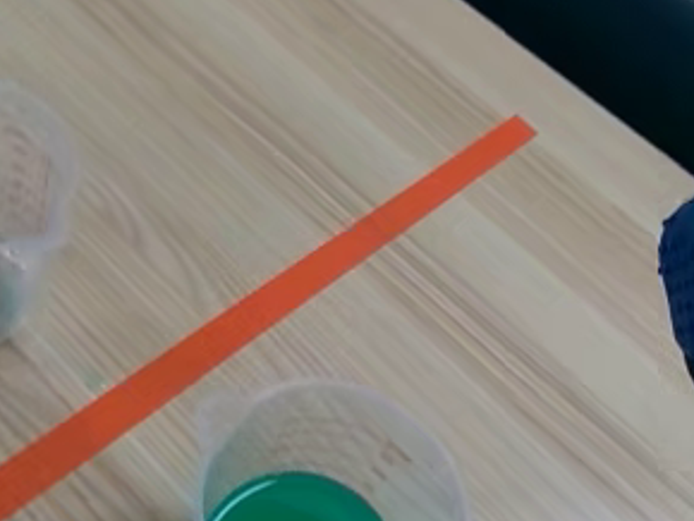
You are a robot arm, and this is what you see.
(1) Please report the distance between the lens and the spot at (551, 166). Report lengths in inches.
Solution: I'd estimate 22.2 inches.
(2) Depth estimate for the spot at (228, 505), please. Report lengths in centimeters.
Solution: I'd estimate 35.9 centimeters.
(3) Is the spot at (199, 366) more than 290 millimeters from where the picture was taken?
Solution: Yes
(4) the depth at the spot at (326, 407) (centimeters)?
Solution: It's about 33.6 centimeters away.
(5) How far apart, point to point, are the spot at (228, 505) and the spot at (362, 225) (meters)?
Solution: My estimate is 0.184 meters.
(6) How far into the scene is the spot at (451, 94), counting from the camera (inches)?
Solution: About 22.8 inches.
